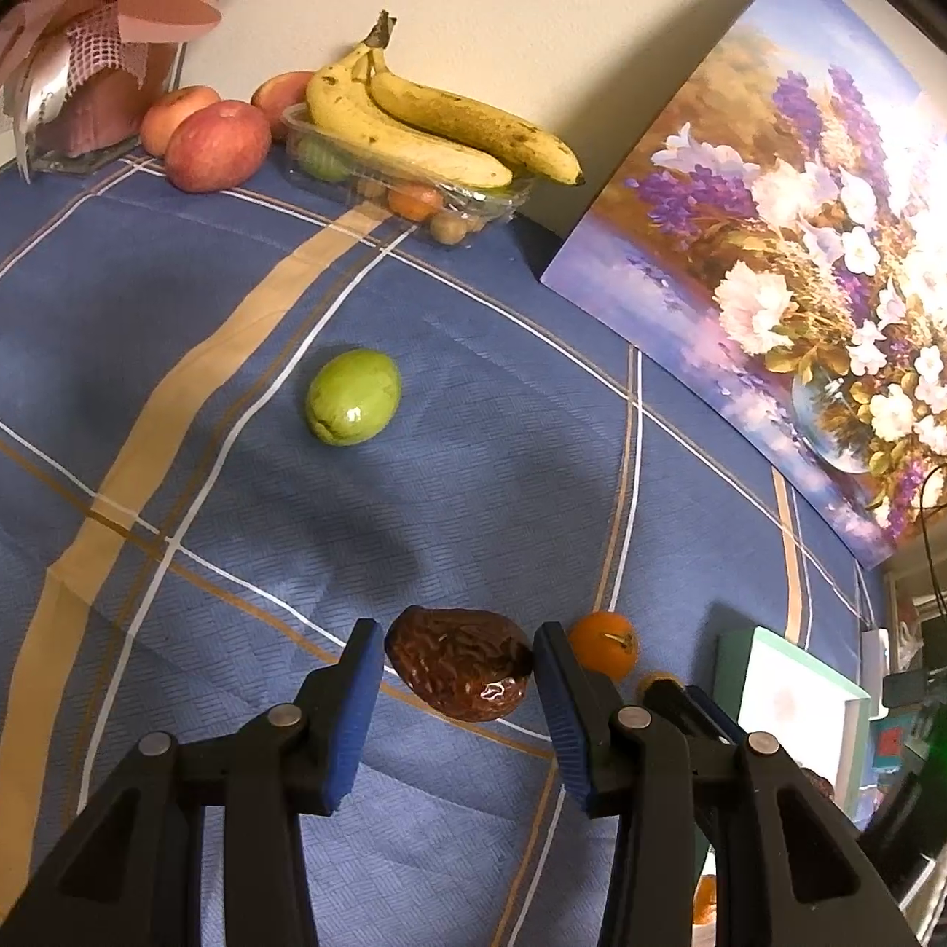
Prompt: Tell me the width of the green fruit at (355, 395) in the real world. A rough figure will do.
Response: Approximately 4 centimetres

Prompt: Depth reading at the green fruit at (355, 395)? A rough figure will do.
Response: Approximately 18 centimetres

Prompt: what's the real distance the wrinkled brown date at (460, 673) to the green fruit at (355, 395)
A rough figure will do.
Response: Approximately 12 centimetres

